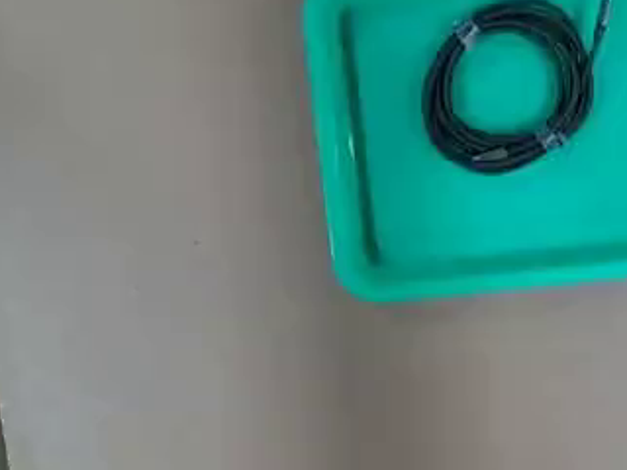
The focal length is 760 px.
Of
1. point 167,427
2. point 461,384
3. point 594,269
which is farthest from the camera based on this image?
point 167,427

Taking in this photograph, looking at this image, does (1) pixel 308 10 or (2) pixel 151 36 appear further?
(2) pixel 151 36

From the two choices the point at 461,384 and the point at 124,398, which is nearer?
the point at 461,384

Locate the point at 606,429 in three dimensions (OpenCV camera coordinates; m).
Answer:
(0.252, 0.169, 0.622)

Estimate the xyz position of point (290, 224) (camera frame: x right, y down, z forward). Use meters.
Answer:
(-0.017, -0.009, 0.644)

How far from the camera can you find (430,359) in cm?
63.9

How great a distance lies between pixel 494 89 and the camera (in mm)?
604

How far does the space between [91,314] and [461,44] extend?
0.385 m

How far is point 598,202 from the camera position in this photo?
0.601 meters

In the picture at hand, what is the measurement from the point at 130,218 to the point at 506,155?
317 mm

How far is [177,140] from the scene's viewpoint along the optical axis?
2.133 feet

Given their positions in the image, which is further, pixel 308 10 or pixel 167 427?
pixel 167 427

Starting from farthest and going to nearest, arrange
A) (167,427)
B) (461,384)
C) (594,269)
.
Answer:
(167,427) → (461,384) → (594,269)

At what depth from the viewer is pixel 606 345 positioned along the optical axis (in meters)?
0.613

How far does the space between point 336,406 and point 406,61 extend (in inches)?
11.70

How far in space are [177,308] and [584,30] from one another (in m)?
0.409

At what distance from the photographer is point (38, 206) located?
676 mm

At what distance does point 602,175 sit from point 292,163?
255 mm

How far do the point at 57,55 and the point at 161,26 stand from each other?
90 millimetres

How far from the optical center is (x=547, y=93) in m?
0.597

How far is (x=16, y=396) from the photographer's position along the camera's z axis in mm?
701

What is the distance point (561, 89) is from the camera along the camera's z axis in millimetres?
587

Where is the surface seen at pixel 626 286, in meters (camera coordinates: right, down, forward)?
(0.261, 0.043, 0.605)
